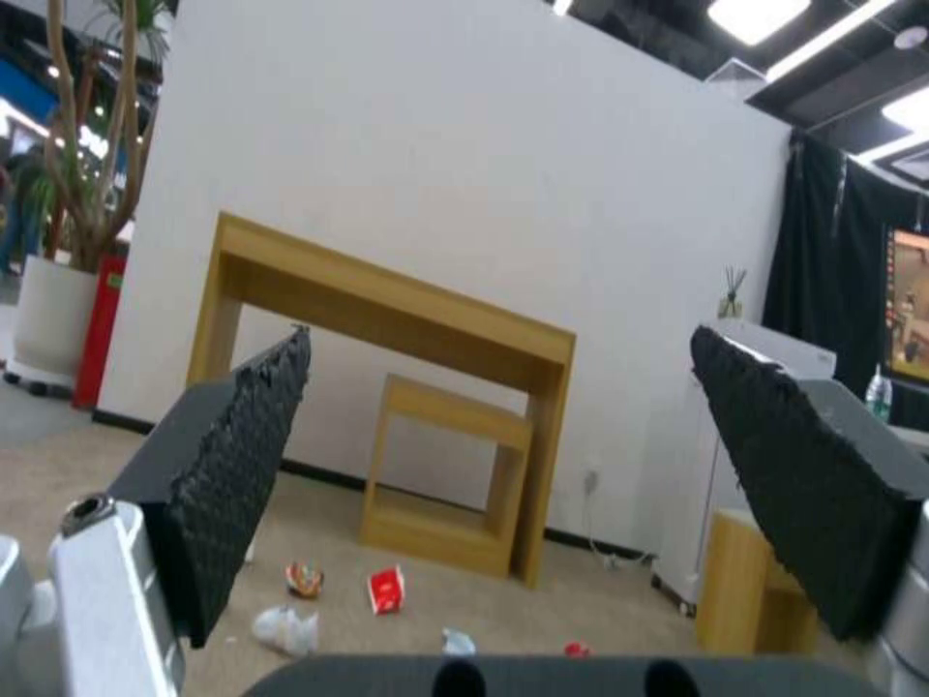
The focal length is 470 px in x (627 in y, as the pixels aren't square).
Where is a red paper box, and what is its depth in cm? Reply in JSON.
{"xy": [386, 590], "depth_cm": 129.0}
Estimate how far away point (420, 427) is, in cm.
220.0
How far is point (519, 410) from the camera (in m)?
2.31
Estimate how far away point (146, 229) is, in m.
1.99
